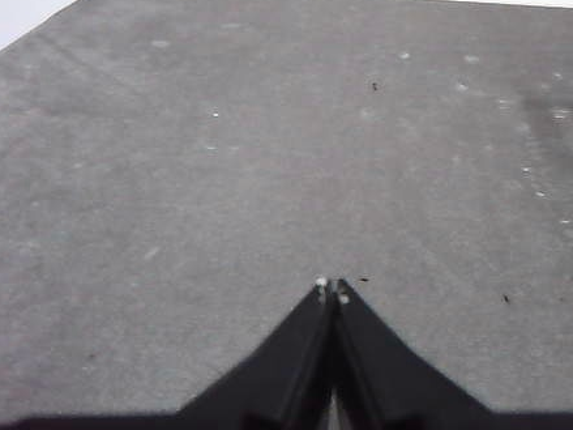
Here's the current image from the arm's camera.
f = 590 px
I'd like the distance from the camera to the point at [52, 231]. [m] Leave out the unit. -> 0.340
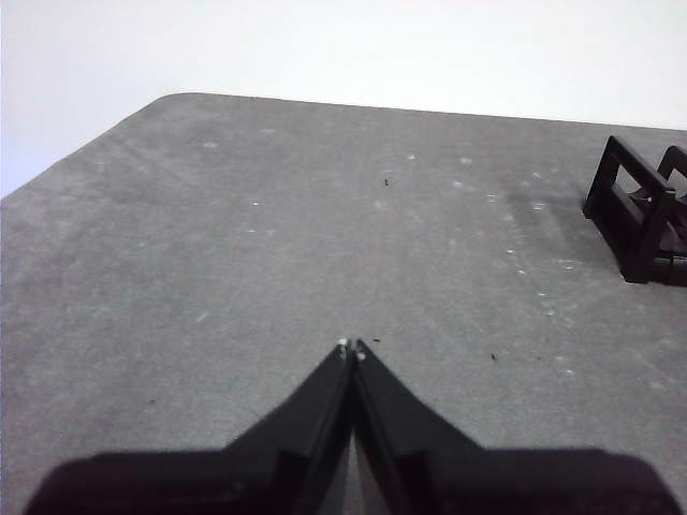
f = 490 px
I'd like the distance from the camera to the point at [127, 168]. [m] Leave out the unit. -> 0.499
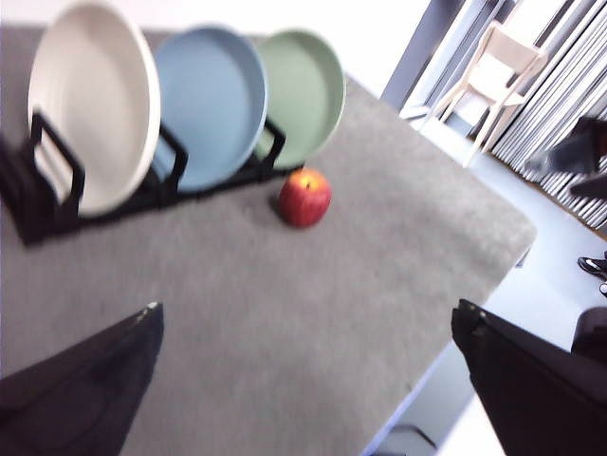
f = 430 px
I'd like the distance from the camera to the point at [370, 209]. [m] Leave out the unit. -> 0.718
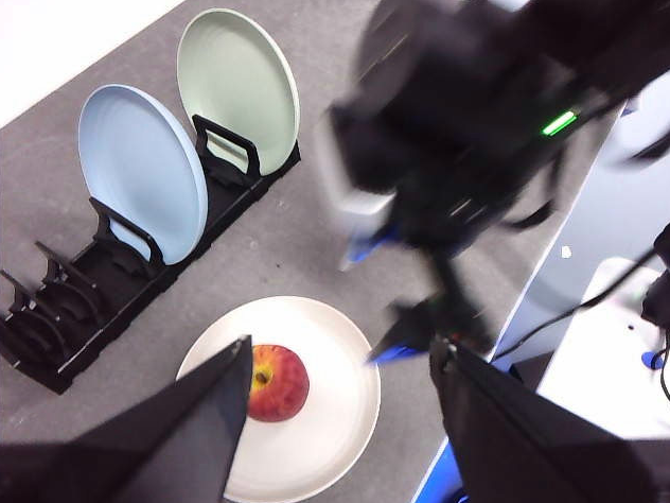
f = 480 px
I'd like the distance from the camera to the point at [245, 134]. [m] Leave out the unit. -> 0.623
